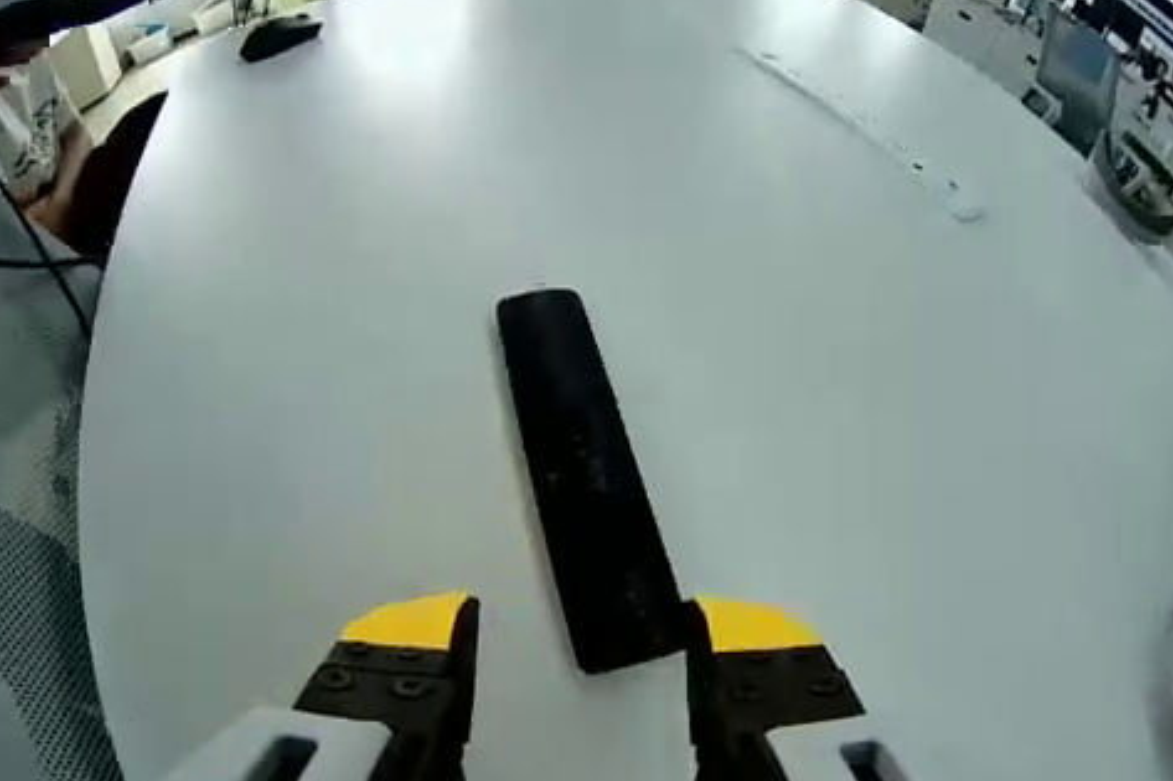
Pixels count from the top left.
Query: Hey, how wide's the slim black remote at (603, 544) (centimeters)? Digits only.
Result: 3.6
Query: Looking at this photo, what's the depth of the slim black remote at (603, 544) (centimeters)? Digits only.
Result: 16.3
